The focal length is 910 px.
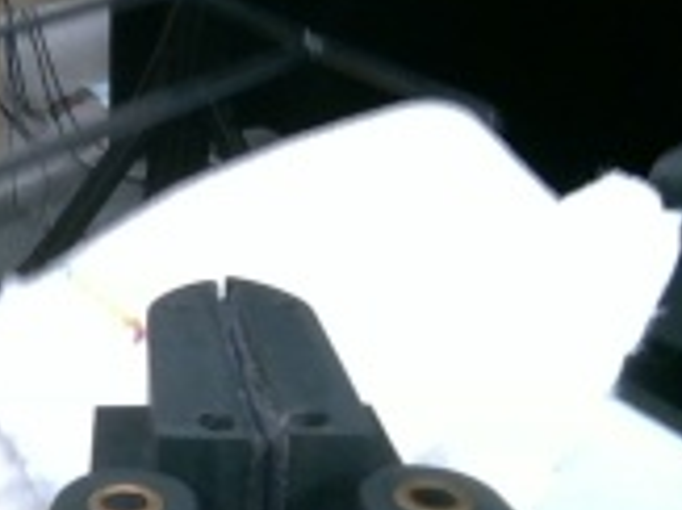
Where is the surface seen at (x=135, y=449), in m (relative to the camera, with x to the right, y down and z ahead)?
(-0.019, 0.018, 0.082)

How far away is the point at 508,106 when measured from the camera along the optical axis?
1.386 meters

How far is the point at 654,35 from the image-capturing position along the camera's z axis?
4.045 feet

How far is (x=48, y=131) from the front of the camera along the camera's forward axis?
1.845m

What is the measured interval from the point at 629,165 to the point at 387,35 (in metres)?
0.413

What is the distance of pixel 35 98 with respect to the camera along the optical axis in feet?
5.824

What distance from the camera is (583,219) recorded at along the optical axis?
0.528 feet

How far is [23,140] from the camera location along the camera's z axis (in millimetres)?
1747

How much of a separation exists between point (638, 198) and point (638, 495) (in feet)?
1.301

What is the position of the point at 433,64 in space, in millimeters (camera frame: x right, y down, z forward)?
(125, -282, 1441)

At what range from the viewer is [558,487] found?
0.512m

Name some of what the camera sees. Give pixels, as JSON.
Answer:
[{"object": "towel", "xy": [412, 244]}]

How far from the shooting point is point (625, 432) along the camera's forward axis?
561 mm
